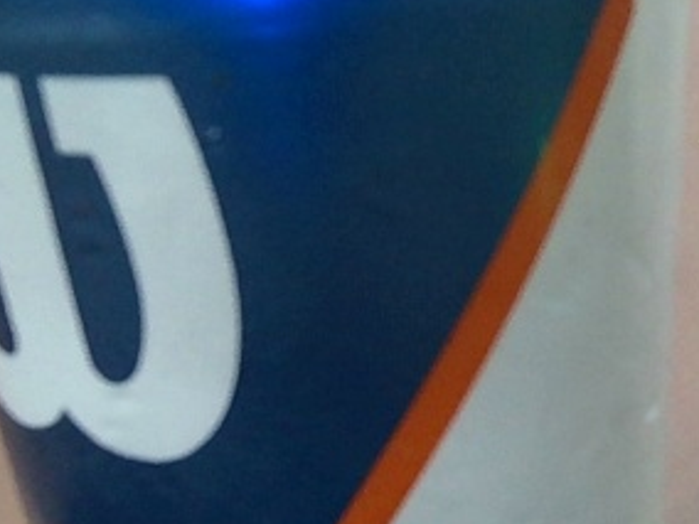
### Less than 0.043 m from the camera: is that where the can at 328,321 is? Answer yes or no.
No.

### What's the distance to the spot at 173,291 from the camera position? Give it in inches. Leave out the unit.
2.9

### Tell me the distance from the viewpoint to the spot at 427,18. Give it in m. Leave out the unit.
0.065

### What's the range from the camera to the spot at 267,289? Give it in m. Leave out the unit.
0.071

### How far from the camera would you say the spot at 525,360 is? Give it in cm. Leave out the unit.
7.6

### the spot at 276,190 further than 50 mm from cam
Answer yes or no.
Yes.

